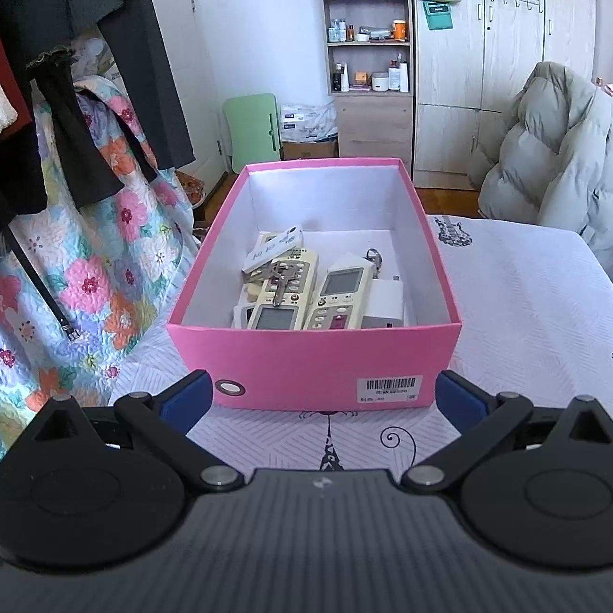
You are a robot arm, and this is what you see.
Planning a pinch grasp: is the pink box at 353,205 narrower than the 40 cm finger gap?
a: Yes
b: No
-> a
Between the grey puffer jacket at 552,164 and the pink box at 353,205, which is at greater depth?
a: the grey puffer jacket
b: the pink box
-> a
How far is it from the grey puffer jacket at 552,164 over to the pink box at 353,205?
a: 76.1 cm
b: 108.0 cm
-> a
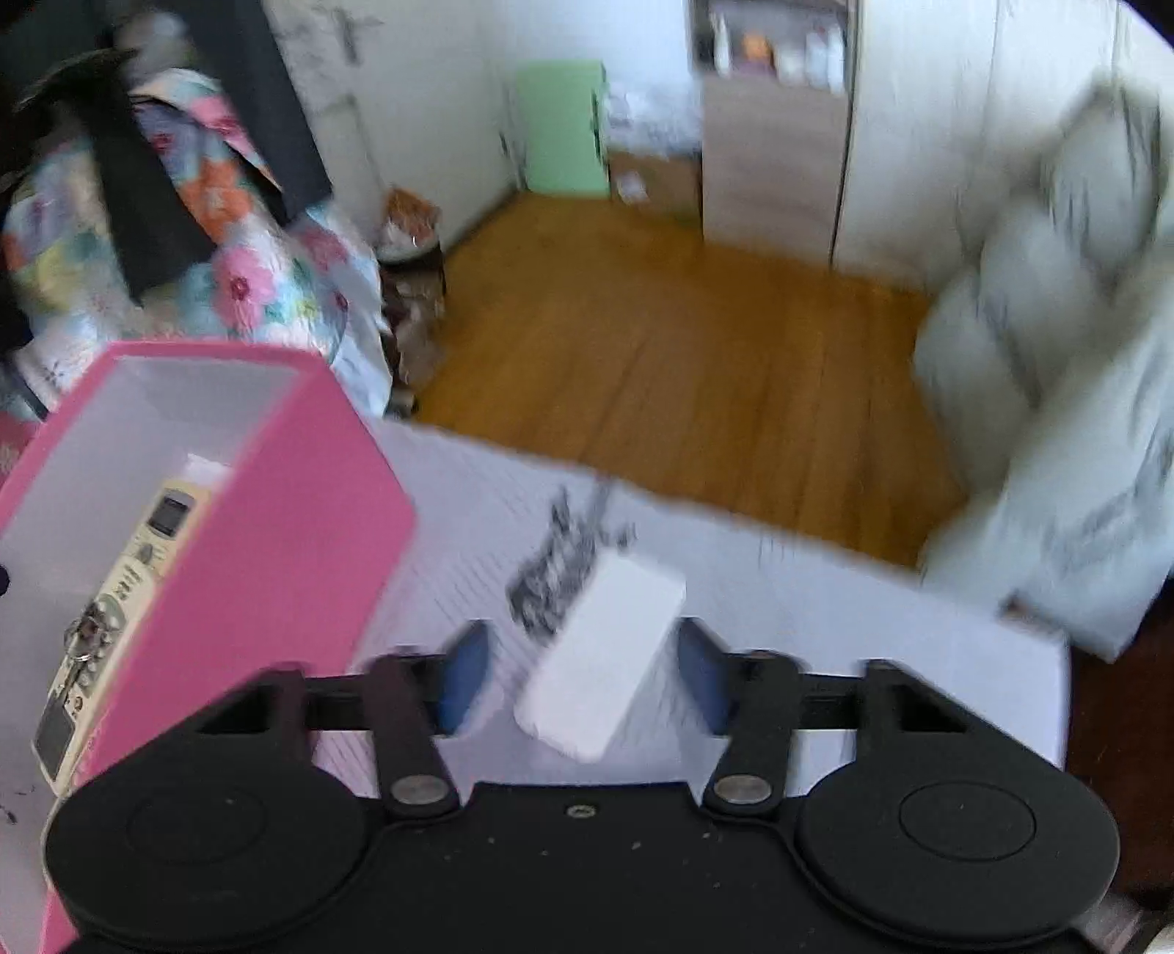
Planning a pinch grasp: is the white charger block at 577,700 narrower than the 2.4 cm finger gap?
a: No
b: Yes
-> a
